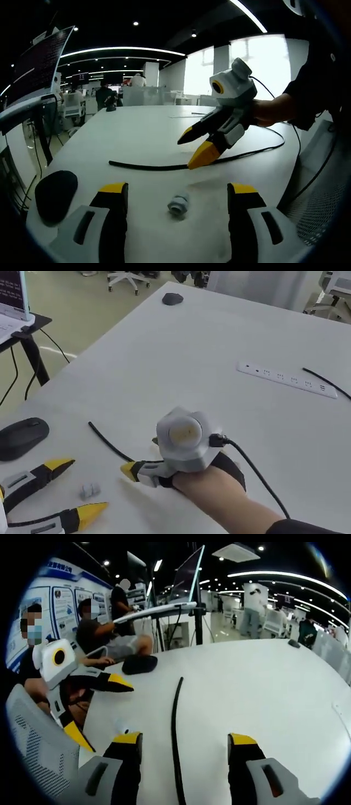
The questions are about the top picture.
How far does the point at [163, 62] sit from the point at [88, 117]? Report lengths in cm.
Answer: 497.2 centimeters
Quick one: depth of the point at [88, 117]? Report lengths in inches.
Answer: 169.7 inches
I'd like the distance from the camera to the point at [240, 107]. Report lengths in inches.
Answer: 6.7 inches
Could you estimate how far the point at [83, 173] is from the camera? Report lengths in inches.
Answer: 6.0 inches
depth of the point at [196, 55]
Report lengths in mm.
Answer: 3832 millimeters
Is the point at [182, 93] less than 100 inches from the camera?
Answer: No
